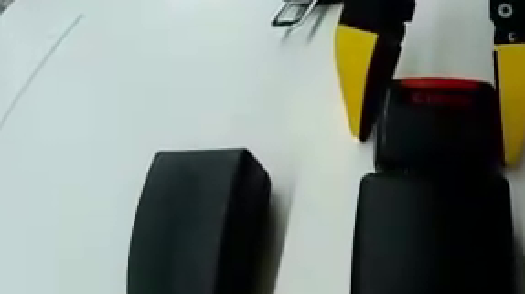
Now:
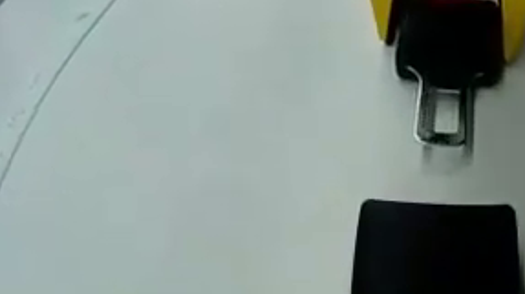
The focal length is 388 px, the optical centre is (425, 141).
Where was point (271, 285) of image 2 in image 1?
[121, 208]
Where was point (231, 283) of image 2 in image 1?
[100, 208]
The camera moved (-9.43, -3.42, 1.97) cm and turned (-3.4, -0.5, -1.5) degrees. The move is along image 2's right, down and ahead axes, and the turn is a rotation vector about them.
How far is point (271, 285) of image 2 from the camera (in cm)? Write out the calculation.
In image 1: (121, 208)
Lens distortion: too large to triangulate
Depth ≈ 13.2 cm
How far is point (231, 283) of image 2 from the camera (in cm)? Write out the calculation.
In image 1: (100, 208)
Lens distortion: too large to triangulate
Depth ≈ 13.2 cm
